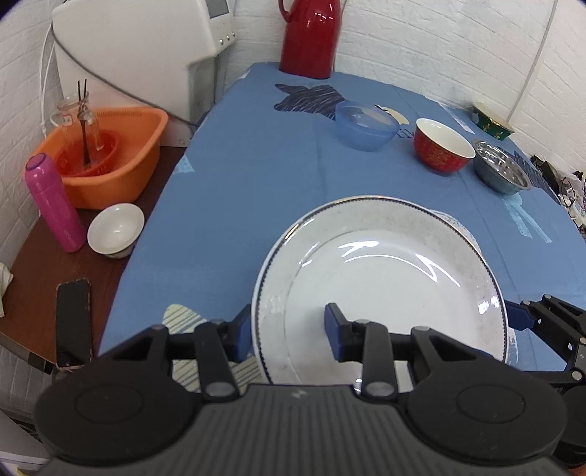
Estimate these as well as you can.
Find the real distance, not the image one, between the spot at pixel (445,107) and the red bowl at pixel (441,150). Use millimeters. Leave out the unit. Answer: 510
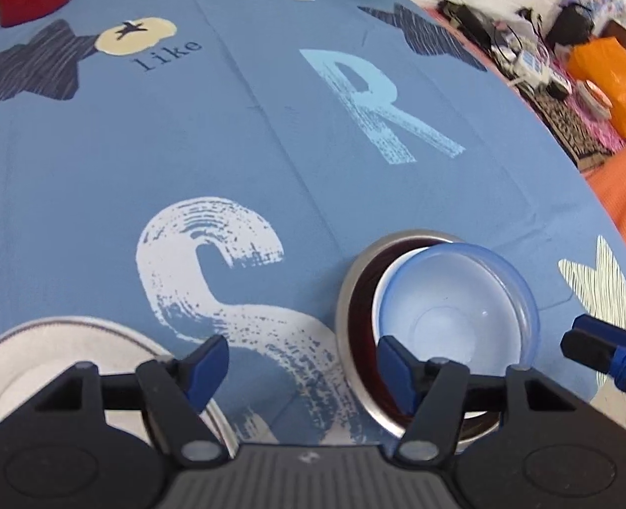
Find the real distance, not the image one, between the spot at pixel (341,344) and the white plate at pixel (50,344). Use millimeters. Leave out the unit. Answer: 161
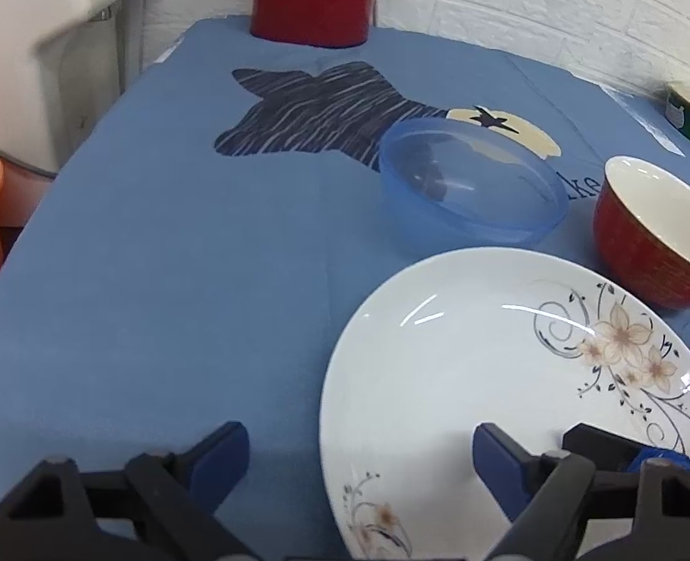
Find the real distance, not the image one, between the spot at pixel (230,3) and the blue tablecloth at pixel (143,277). Use millimeters. Leave out the unit. Answer: 479
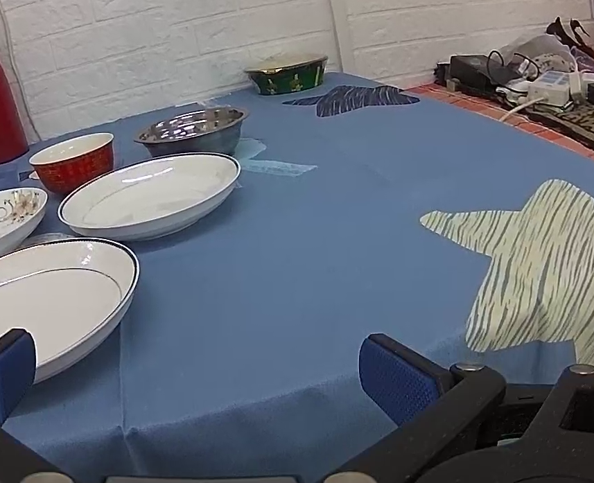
Find the real distance, not the image one, between the green bowl at pixel (287,73) and the spot at pixel (434,281). Use millimeters. Leave out the unit. Answer: 676
